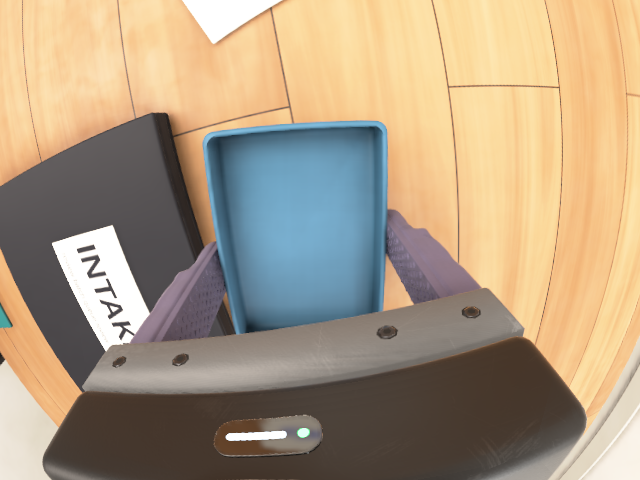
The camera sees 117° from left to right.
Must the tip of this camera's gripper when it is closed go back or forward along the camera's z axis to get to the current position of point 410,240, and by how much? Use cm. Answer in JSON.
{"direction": "back", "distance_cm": 5.2}

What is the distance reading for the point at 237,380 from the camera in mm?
60

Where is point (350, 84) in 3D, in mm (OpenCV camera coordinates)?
(22, -110, 203)

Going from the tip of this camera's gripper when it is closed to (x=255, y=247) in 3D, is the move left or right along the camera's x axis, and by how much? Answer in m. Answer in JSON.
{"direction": "left", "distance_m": 0.028}

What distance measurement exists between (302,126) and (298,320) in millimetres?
123

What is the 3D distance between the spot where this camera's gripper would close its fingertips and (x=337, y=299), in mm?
43

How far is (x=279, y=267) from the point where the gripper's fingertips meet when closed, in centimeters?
2.0

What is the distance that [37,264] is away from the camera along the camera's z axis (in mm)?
216

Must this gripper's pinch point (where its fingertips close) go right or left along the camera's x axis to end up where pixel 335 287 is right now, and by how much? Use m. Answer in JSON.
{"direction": "right", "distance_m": 0.020}

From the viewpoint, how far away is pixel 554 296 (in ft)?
0.933

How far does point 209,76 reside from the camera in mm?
196

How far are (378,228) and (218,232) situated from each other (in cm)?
8.5

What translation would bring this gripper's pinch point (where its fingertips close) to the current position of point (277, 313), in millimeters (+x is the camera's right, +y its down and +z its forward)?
(-18, 45, 14)

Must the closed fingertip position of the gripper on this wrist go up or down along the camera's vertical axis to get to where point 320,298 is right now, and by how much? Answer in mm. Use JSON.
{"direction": "down", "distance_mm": 35}

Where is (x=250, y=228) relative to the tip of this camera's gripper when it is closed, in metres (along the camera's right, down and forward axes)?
(-0.030, -0.009, -0.008)

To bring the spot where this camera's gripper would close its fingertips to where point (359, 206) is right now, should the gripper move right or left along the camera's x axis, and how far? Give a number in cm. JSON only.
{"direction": "right", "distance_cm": 3.2}

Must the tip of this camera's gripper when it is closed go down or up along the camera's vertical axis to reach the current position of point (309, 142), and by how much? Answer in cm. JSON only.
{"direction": "up", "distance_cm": 5.4}

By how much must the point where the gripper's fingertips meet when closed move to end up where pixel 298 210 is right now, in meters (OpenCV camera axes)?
(-0.002, -0.019, -0.011)

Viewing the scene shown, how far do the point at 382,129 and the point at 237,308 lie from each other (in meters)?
0.130

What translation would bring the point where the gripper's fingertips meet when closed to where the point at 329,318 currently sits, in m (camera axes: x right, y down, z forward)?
(0.016, 0.049, 0.017)
